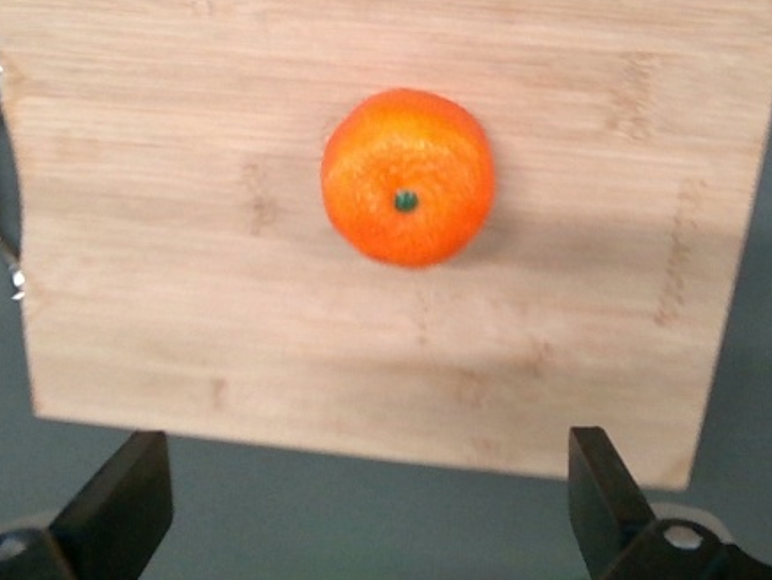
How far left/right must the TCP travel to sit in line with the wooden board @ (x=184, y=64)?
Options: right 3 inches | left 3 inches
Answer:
left 3 inches
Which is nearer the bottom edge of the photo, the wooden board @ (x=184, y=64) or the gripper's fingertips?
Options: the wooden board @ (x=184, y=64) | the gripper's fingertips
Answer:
the gripper's fingertips
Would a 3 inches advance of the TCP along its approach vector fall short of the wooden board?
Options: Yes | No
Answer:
Yes
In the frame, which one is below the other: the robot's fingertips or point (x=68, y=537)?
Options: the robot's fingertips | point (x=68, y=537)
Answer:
point (x=68, y=537)
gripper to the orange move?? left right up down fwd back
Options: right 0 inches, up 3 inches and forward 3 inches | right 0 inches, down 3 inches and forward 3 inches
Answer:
right 0 inches, up 3 inches and forward 3 inches
